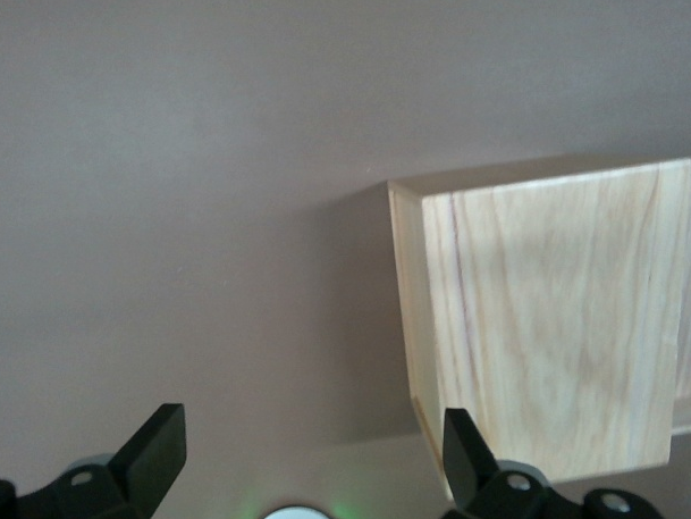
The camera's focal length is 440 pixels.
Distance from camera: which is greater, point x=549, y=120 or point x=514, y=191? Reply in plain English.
Probably point x=549, y=120.
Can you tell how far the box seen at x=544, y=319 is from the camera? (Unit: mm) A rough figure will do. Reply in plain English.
444mm or so.
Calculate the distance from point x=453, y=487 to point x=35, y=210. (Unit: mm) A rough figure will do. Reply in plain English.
They're about 661mm apart.
